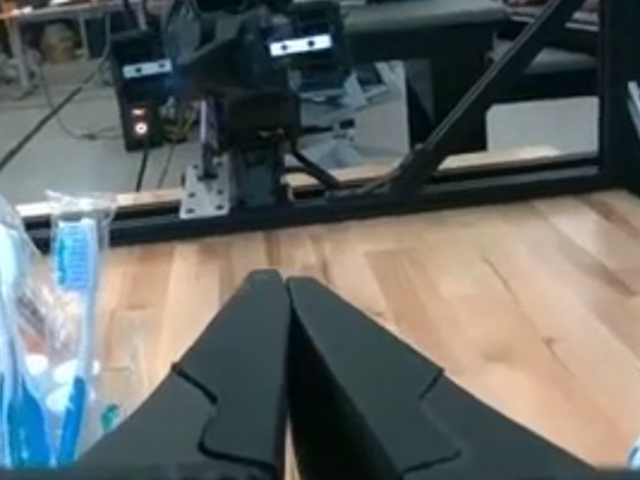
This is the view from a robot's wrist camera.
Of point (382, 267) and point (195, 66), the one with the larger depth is point (382, 267).
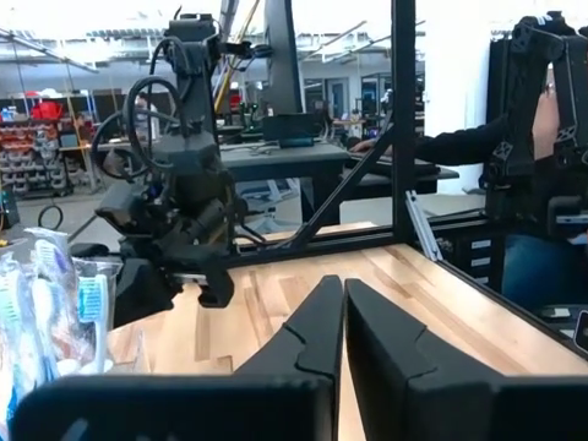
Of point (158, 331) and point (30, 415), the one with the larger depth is point (158, 331).
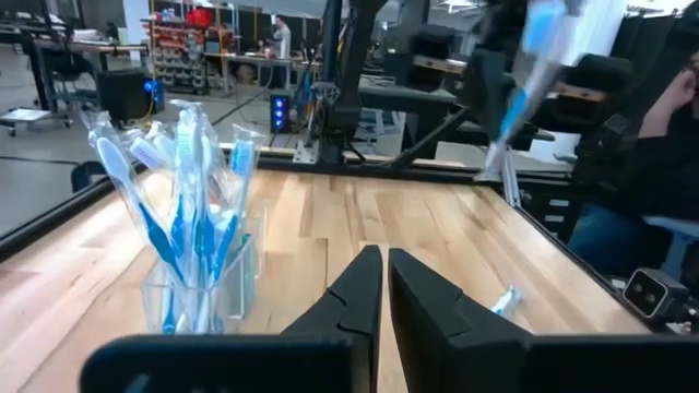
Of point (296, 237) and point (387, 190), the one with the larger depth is point (387, 190).
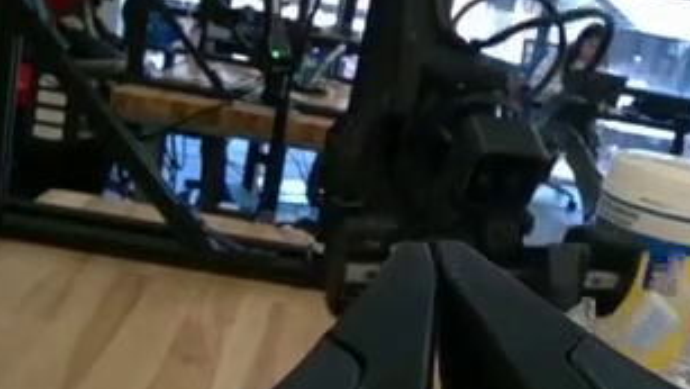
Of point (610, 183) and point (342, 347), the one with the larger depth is point (610, 183).
